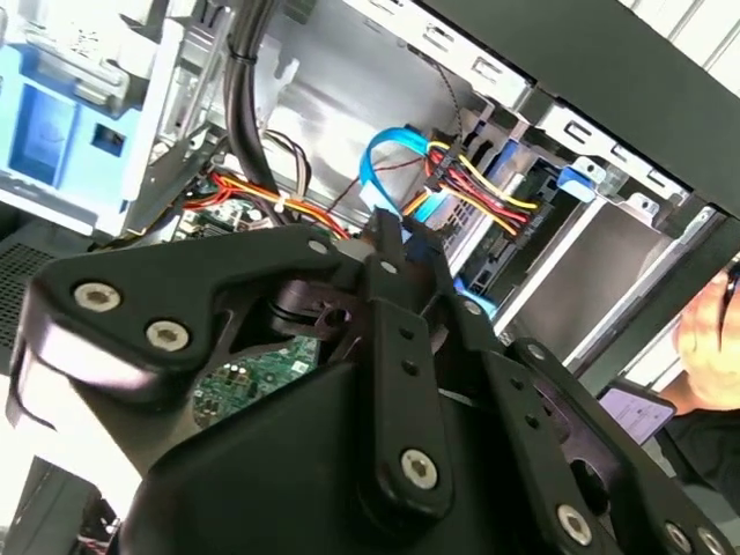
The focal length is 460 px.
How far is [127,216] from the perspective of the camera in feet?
0.660

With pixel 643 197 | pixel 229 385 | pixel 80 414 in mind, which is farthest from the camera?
pixel 229 385

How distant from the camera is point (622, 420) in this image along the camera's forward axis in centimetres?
50.2

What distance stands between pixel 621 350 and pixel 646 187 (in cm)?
8.4

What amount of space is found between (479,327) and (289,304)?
0.049 metres

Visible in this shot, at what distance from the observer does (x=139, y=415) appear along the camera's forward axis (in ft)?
0.223

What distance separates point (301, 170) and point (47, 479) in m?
0.297

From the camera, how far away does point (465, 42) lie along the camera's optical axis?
0.545 ft

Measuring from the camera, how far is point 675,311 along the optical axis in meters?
0.226

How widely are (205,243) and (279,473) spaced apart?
0.165ft

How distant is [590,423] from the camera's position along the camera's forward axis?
9.9 centimetres

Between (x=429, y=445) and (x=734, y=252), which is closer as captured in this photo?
(x=429, y=445)

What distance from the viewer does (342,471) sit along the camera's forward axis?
6.6cm

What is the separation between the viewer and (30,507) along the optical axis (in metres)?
0.318

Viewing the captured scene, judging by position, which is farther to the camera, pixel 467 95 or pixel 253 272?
pixel 467 95

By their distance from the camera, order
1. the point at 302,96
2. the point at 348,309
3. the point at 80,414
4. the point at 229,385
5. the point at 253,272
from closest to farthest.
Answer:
the point at 80,414 < the point at 253,272 < the point at 348,309 < the point at 302,96 < the point at 229,385

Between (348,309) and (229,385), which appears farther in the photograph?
(229,385)

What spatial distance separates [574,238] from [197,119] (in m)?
0.211

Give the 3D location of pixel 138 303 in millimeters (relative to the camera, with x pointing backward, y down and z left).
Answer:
(-71, 4, 36)

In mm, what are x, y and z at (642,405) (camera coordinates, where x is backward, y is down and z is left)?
(-497, 143, -300)

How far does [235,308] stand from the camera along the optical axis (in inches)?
3.67

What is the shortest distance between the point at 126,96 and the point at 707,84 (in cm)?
22.5

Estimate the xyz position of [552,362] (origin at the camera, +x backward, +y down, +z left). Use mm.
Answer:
(-119, 23, -48)
